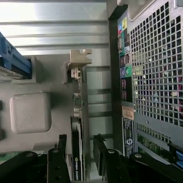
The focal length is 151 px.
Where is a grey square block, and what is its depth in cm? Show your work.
Pixel: (30, 112)
Edge pixels: (10, 114), (50, 112)
Span in pixels = sqrt((50 - 10)^2 + (114 - 112)^2) = 40 px
Real span: about 2.9 cm
Distance from the camera = focal length * real span / span in pixels = 151 * 2.9 / 40 = 10.9 cm
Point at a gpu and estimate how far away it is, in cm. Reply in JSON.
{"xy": [77, 126], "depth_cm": 18.0}
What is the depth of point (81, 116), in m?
0.18
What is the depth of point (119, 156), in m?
0.10
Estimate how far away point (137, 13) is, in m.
0.19
